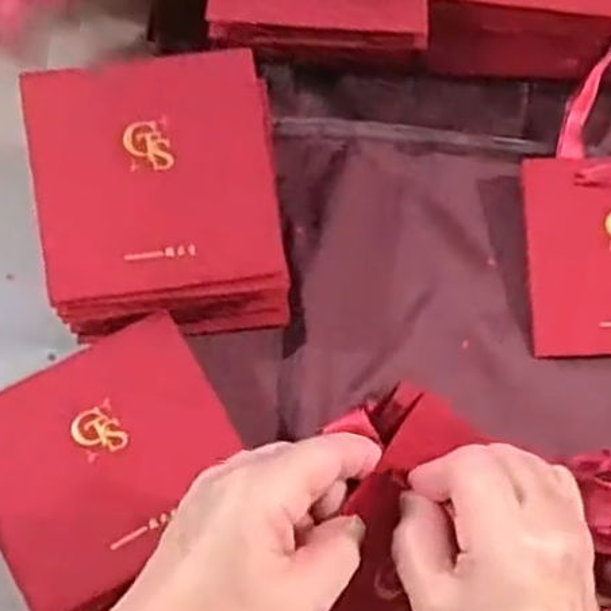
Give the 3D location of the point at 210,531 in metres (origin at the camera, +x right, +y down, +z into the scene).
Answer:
(-0.033, 0.080, 0.300)

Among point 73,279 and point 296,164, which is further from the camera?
point 296,164

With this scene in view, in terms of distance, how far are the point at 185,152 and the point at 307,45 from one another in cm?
10.7

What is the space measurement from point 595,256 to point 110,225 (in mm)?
320

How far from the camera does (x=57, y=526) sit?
50.5cm

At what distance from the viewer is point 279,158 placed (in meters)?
0.627

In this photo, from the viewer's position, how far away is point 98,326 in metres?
0.568

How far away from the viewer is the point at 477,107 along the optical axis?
63.5 cm

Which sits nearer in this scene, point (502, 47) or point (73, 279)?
point (73, 279)

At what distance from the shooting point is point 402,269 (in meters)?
0.595

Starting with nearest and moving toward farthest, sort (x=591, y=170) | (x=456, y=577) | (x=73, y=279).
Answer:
(x=456, y=577), (x=73, y=279), (x=591, y=170)

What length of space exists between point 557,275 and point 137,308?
0.280 meters

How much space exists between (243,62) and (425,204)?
15.6cm

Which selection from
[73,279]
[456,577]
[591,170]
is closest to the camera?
[456,577]

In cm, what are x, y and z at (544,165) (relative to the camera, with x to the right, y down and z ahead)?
(16.9, -9.9, 59.5)

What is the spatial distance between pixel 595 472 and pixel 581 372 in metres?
0.073

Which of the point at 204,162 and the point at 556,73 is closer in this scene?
the point at 204,162

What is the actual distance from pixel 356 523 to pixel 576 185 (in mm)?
347

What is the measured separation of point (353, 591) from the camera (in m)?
0.401

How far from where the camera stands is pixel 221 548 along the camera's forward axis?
29.6cm

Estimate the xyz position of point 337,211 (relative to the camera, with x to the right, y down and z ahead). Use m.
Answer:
(0.024, -0.065, 0.603)

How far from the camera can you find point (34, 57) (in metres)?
0.650

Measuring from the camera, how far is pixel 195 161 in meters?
0.549
